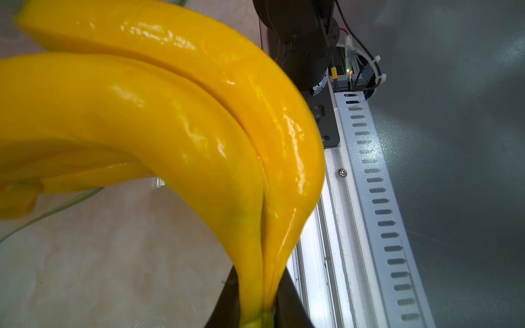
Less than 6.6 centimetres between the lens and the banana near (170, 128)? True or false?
true

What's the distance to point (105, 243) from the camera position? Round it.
19 centimetres

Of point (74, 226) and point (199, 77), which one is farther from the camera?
point (74, 226)

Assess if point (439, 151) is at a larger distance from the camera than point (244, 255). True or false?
true

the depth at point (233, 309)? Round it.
6 centimetres

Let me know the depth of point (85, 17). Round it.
6 centimetres

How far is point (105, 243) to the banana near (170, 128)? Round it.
22 centimetres

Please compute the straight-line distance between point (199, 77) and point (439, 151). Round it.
28 centimetres

